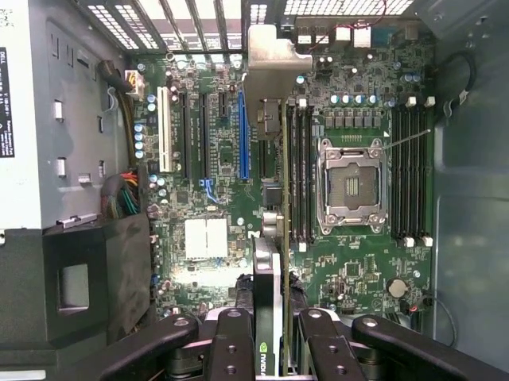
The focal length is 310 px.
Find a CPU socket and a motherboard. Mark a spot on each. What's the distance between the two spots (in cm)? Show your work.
CPU socket: pixel (351, 174), depth ≈ 34.2 cm
Motherboard: pixel (359, 115), depth ≈ 34.1 cm
Difference across the image ≈ 6.5 cm
Depth difference = 34.2 − 34.1 = 0.1 cm
Straight-line distance = √(difference across the image² + depth difference²) = √(6.5² + 0.1²) = 6.5 cm
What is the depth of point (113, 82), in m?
0.305
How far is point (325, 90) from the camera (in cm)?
33.9
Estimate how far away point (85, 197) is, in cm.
26.7
